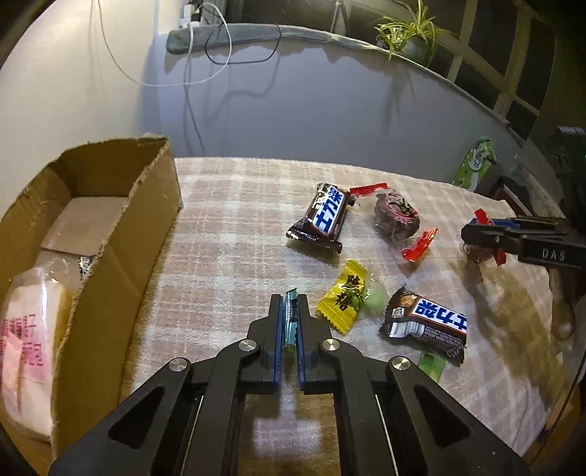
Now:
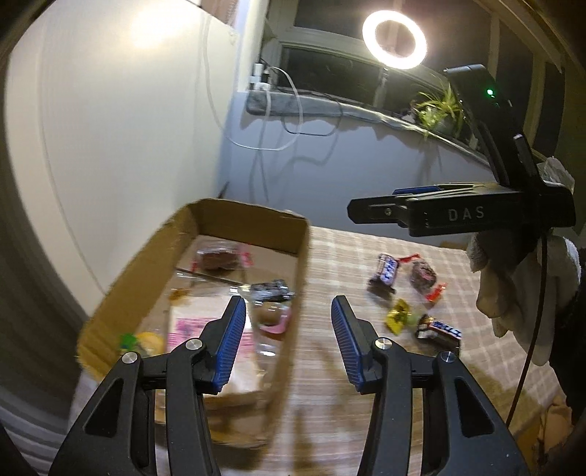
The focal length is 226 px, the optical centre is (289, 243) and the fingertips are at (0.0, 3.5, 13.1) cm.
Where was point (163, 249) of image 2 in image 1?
[19, 229]
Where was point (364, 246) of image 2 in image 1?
[294, 176]
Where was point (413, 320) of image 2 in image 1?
[378, 301]
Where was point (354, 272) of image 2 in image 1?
[268, 218]
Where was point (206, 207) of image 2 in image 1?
[69, 161]
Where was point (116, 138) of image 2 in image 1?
out of view
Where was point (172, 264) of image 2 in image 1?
[34, 244]
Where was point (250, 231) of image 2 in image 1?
[115, 178]
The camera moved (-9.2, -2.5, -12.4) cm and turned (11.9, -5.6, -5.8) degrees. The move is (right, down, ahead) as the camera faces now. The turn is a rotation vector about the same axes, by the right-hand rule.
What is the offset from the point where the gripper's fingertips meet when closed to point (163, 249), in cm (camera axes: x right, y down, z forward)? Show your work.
In image 1: (19, 229)
Lens distortion: too large to triangulate
Depth ≈ 24.2 cm
Right of the camera ≈ -15.1 cm
Down from the camera ≈ 0.8 cm
Offset = (right, down, depth) − fingertips = (-15.1, 0.8, 24.2) − (0.0, 3.5, 13.1) = (-15.1, -2.7, 11.1) cm
Between the fingers? no
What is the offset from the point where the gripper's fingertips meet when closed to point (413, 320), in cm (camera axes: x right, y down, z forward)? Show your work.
In image 1: (378, 301)
Lens distortion: too large to triangulate
Depth ≈ 24.6 cm
Right of the camera ≈ 16.0 cm
Down from the camera ≈ 9.9 cm
Offset = (right, down, depth) − fingertips = (16.0, 9.9, 24.6) − (0.0, 3.5, 13.1) = (16.0, 6.4, 11.5) cm
Between the fingers? no
